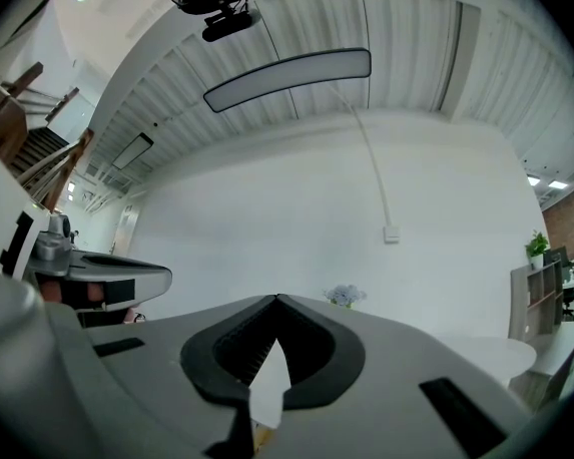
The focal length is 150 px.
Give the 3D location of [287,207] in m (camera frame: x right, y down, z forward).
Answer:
(0.001, -0.152, 1.053)

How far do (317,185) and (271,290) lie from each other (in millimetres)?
764

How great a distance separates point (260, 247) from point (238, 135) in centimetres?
141.7

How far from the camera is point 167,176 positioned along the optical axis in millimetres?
1801

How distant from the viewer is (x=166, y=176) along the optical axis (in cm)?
181.7

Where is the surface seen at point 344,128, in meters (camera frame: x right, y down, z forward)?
(0.528, -0.897, 1.160)

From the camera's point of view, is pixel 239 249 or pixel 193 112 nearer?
pixel 239 249

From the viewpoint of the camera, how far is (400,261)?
0.746m

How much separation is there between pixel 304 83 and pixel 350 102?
0.689m

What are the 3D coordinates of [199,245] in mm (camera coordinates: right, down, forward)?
(-741, 141, 1173)

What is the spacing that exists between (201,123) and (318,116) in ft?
4.397

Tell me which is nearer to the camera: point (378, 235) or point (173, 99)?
point (378, 235)

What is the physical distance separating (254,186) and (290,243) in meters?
0.576

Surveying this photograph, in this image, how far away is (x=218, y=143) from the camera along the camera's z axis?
5.369ft

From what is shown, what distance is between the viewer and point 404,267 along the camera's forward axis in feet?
2.389

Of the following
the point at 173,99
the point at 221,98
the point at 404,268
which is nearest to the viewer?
the point at 404,268

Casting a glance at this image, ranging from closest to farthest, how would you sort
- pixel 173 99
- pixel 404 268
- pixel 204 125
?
pixel 404 268 < pixel 173 99 < pixel 204 125

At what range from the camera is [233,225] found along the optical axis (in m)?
1.132

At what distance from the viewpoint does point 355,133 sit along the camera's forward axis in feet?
3.634

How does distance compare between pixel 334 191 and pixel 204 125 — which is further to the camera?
pixel 204 125

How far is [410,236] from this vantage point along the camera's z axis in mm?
766

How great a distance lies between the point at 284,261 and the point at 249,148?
1.194m

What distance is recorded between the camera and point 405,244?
763mm
